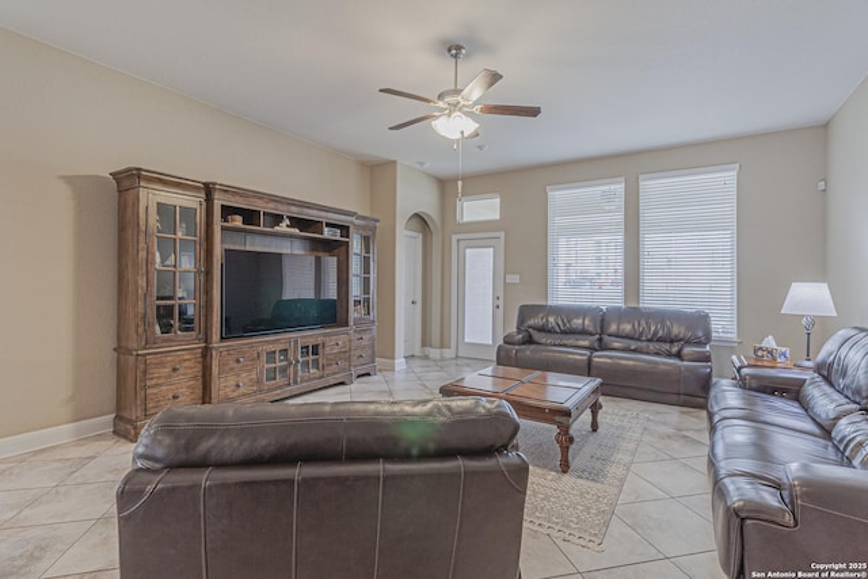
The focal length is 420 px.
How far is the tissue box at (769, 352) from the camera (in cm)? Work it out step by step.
Endpoints: (753, 352), (790, 355)
Real size ≈ 33.5 cm
Size in pixels = √((790 − 753)² + (355 − 352)²) = 37 px
Distance from the camera = focal length × real size / size in pixels = 420 × 33.5 / 37 = 380.3 cm
